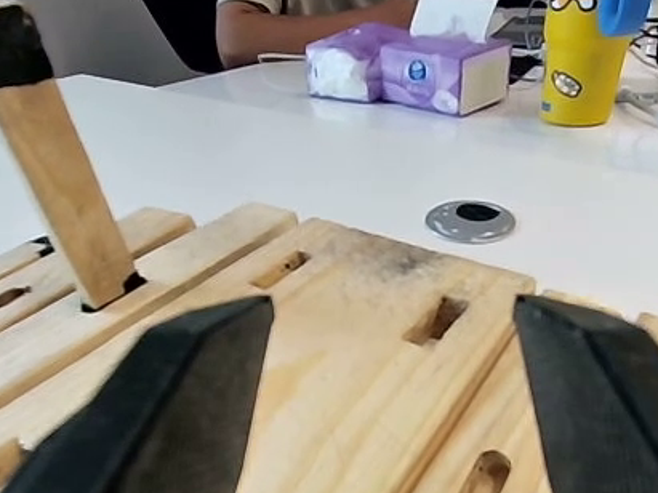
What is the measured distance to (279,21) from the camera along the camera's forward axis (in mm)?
856

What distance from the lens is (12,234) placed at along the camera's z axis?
35.6cm

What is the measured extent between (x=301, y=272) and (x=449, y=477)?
122 mm

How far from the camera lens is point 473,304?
197 mm

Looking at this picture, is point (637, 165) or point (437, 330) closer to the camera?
point (437, 330)

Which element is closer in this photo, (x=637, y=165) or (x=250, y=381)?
(x=250, y=381)

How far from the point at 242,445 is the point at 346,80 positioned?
0.564m

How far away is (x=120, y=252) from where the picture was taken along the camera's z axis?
23.2 cm

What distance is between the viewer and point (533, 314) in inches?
3.46

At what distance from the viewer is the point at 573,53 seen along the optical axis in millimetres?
441

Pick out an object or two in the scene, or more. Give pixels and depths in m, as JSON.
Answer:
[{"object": "short dark-tipped crossbar", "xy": [44, 151], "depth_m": 0.200}]

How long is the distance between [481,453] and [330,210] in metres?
0.230

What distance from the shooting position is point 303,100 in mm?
637

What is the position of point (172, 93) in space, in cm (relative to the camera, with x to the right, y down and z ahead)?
(-20.9, -20.4, 70.6)

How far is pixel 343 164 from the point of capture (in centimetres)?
42.8

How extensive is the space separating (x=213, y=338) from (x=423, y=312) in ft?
0.438

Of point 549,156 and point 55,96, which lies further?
point 549,156

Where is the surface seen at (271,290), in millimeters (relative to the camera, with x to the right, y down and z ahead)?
(-26, 20, 222)
